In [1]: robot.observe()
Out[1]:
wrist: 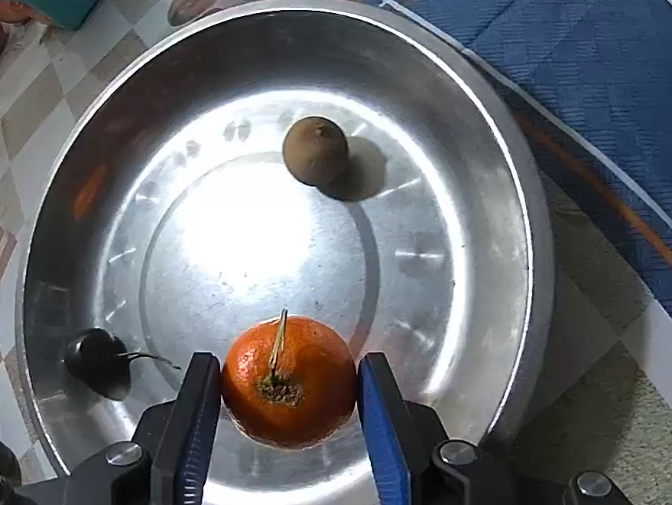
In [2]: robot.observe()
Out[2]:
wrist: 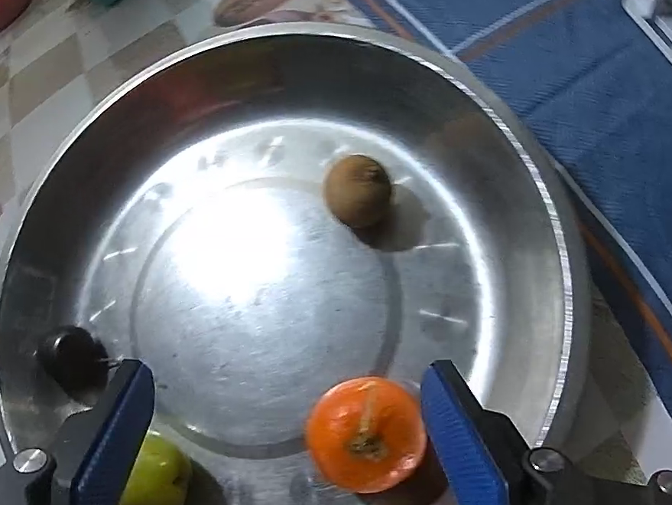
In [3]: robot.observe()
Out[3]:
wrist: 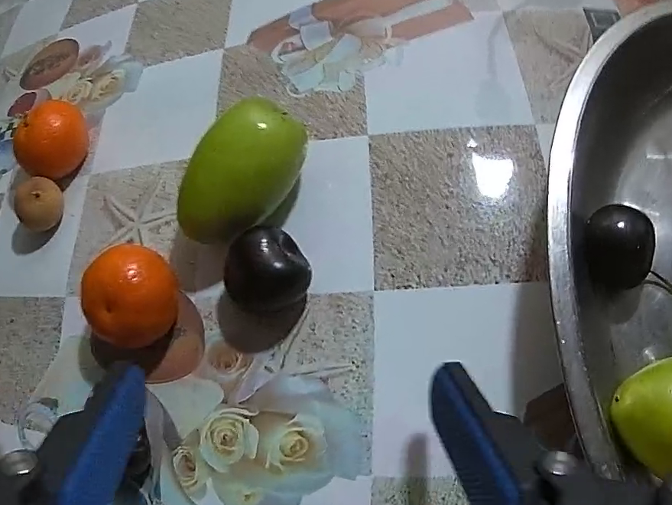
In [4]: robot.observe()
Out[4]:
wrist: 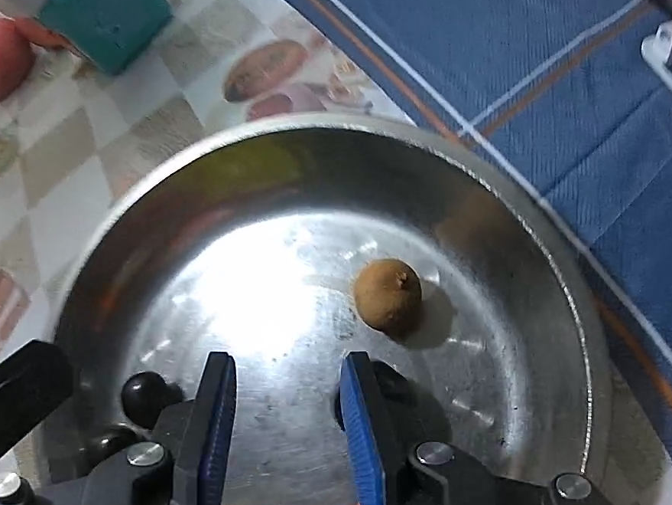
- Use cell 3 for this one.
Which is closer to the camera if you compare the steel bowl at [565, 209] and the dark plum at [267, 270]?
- The steel bowl
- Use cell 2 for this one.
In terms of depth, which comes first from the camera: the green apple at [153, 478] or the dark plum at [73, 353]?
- The green apple
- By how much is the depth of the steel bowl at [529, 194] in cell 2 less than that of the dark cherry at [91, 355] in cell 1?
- 2.5 inches
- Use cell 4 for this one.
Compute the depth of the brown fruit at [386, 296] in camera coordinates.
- Approximately 6.5 inches
